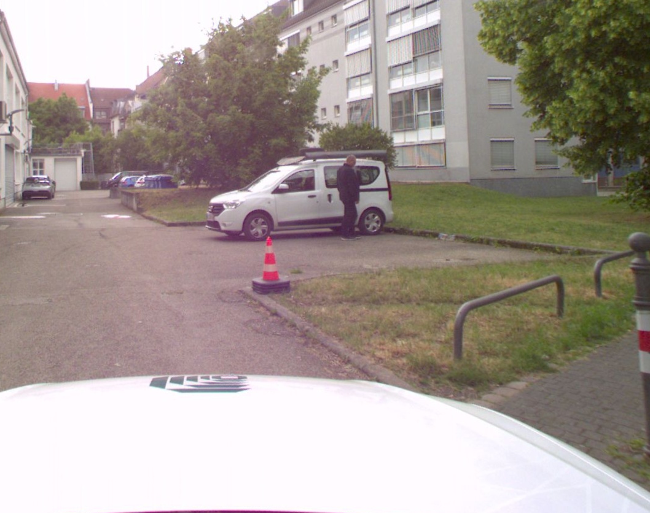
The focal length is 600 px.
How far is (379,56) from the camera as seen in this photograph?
3617 cm

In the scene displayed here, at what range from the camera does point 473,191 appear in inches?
1129

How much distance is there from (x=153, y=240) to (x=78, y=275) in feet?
17.3

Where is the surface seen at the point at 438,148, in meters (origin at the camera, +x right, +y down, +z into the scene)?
(5.65, -5.72, 32.94)

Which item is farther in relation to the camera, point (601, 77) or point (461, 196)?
point (461, 196)

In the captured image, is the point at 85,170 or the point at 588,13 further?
the point at 85,170

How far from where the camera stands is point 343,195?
12.9 meters

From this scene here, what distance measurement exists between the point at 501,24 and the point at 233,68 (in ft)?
37.1

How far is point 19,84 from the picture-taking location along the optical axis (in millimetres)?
36199

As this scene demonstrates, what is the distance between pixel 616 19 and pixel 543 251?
22.1ft

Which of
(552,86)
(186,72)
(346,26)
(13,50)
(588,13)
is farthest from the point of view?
(346,26)

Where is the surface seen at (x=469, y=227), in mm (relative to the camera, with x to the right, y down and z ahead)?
(3139, -730, 14911)

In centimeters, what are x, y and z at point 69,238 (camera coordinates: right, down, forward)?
(-630, -34, 1384)

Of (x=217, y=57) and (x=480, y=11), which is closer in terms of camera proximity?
(x=480, y=11)

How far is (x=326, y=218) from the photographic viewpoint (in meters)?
13.7

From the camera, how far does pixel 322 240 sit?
1337 centimetres

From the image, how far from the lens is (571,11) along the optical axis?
1490 cm

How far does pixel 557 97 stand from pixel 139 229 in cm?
1198

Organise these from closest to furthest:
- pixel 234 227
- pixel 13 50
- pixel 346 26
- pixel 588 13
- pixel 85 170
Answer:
pixel 234 227 < pixel 588 13 < pixel 13 50 < pixel 346 26 < pixel 85 170

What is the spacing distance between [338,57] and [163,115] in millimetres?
17655

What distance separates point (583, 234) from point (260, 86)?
538 inches

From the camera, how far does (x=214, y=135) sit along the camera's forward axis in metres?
24.5

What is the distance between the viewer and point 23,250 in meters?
11.2
